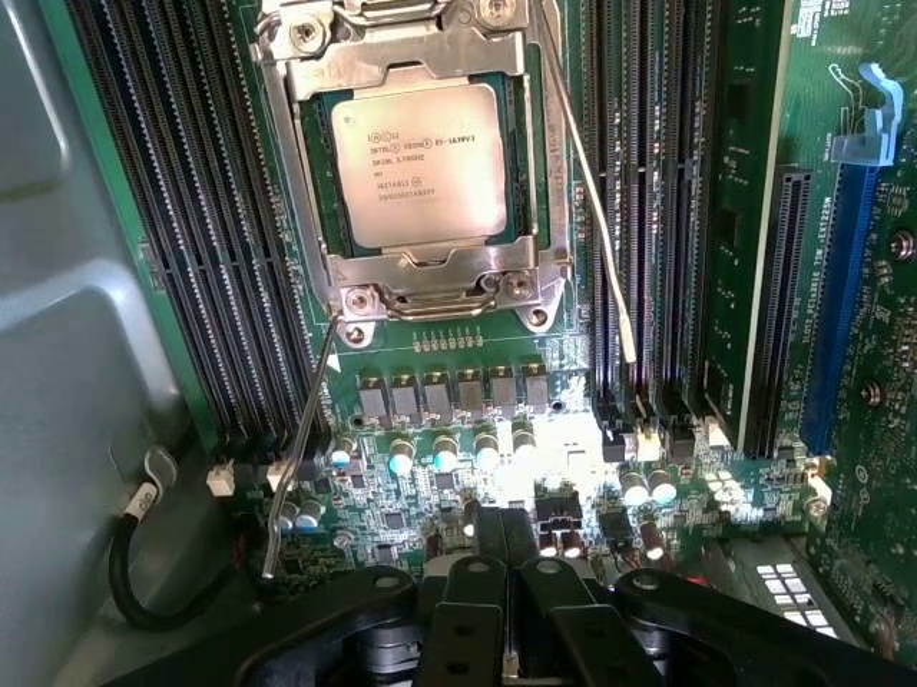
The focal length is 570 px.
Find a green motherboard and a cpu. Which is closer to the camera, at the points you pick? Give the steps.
Green motherboard: pixel (473, 430), depth ≈ 19.0 cm
Cpu: pixel (419, 161), depth ≈ 14.7 cm
Comparison: 14.7 < 19.0
Answer: cpu
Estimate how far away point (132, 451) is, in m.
0.17
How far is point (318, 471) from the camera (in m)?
0.19
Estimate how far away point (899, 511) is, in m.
0.15
